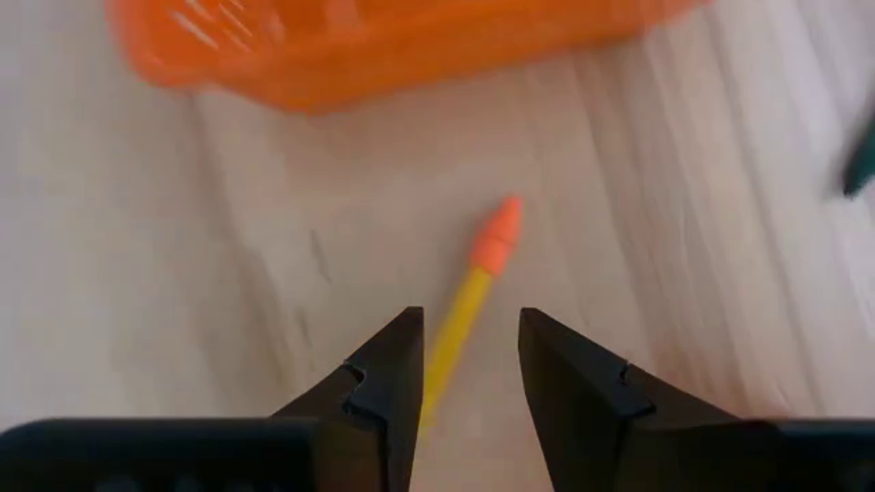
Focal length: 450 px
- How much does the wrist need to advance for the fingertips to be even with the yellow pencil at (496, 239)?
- 0.027 metres in the pointing direction.
